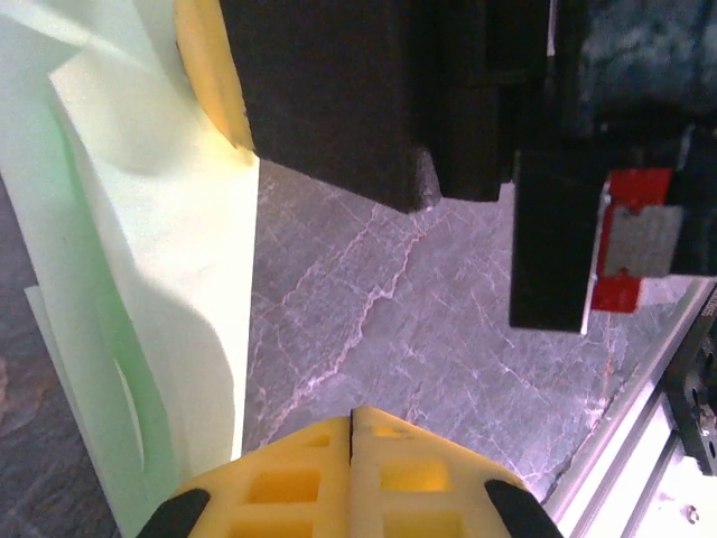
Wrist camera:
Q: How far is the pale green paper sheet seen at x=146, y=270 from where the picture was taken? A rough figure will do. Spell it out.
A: ninety-three millimetres
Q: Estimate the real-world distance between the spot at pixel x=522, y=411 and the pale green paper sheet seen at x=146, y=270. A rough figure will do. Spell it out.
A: one hundred forty-four millimetres
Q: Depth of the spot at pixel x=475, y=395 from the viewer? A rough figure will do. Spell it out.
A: one hundred fifty-four millimetres
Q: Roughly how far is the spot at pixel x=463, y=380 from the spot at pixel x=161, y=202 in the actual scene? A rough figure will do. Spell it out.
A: one hundred eleven millimetres
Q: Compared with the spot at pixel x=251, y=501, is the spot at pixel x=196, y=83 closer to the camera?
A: no
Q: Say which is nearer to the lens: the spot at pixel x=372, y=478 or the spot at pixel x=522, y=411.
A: the spot at pixel x=372, y=478
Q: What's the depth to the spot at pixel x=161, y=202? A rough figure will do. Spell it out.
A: ninety-eight millimetres
